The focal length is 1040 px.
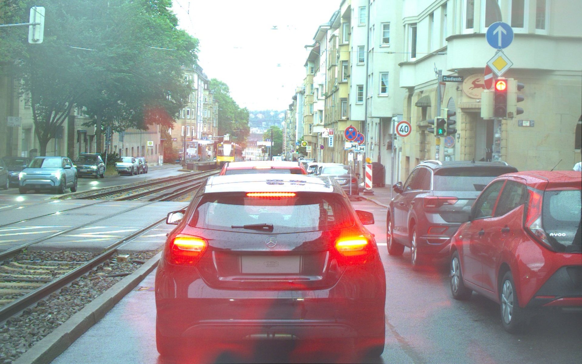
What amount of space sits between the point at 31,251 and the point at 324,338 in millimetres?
10297

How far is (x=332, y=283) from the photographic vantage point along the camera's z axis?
7.57m

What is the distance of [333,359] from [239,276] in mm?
942

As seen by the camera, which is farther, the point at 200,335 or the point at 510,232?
the point at 510,232

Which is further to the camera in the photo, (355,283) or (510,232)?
(510,232)

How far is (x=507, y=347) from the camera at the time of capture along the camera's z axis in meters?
8.86

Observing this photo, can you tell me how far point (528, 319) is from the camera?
9071 millimetres

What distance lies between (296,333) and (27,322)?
3.57m

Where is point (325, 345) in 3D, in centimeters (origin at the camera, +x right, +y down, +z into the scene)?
(26, 119, 749)

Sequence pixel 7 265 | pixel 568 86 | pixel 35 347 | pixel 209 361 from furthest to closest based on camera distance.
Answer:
1. pixel 568 86
2. pixel 7 265
3. pixel 35 347
4. pixel 209 361

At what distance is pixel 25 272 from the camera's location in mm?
15146

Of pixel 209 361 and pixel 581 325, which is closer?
pixel 209 361

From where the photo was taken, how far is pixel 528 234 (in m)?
9.18

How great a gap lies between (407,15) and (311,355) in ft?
164

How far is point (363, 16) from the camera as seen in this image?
239 ft

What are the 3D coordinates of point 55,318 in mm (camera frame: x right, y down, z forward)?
(-2187, 1309, 9741)

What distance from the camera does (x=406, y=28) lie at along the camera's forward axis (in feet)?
186

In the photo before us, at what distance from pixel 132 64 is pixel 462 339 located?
49.8m

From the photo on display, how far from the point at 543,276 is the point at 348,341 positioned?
229cm

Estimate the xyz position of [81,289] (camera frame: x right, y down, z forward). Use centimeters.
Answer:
(-247, 132, 1239)

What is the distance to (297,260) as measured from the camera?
7565 millimetres

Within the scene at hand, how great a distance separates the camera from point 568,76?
112 ft

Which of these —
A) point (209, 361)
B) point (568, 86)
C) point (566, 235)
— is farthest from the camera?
point (568, 86)
